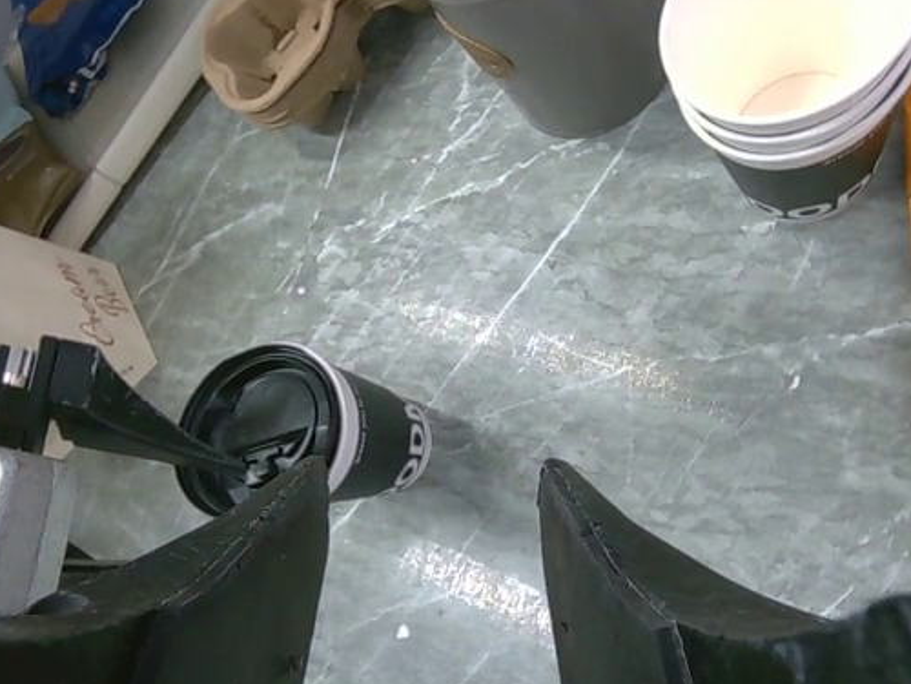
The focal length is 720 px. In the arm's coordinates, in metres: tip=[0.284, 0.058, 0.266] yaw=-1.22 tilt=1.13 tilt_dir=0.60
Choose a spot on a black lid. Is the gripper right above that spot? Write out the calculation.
Black lid: pixel (261, 409)
Spot straight below the gripper: (688, 503)
Gap right in the picture ≈ -0.192 m
Gap up in the picture ≈ 0.048 m
Picture right, in the arm's axes = (cos(yaw), sin(yaw)) = (cos(-1.22), sin(-1.22)) = (0.344, -0.939)
Picture up, in the arm's axes = (-sin(yaw), cos(yaw)) = (0.939, 0.344)
Move = gap right × picture right + gap up × picture up = -0.192 × (0.344, -0.939) + 0.048 × (0.939, 0.344) = (-0.021, 0.197) m
New position = tip + move = (0.284, 0.058) + (-0.021, 0.197) = (0.263, 0.255) m
Distance to move = √((-0.021)² + 0.197²) = 0.198 m
Lined up (within 0.02 m)? 0.198 ≥ 0.02, so no
